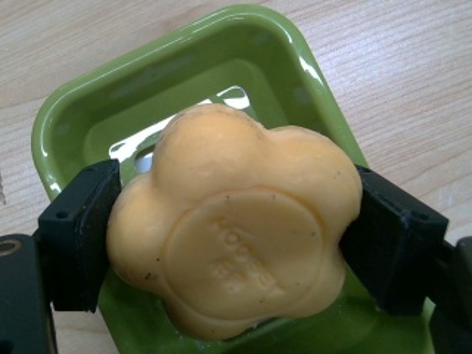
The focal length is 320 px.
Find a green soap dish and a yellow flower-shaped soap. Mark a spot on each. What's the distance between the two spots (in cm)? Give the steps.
Green soap dish: pixel (235, 61), depth ≈ 11.7 cm
Yellow flower-shaped soap: pixel (230, 220), depth ≈ 6.5 cm
Offset across the image ≈ 5.2 cm
Depth offset = 11.7 - 6.5 = 5.2 cm
Total distance = √(offset across the image² + depth offset²) = √(5.2² + 5.2²) = 7.4 cm
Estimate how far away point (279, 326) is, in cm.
11.0
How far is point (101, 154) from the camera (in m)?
0.12
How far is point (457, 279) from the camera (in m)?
0.06
